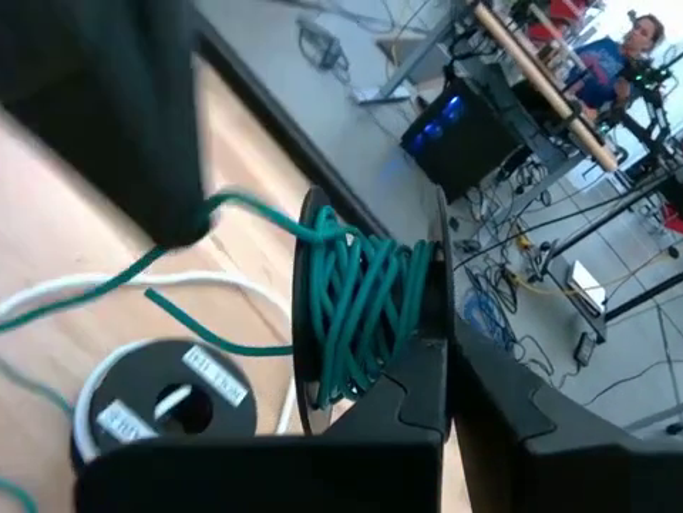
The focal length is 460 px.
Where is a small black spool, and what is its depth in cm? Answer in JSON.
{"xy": [214, 413], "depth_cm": 20.4}
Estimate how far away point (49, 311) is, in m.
0.210
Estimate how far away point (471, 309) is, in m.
2.006
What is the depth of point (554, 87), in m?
2.027
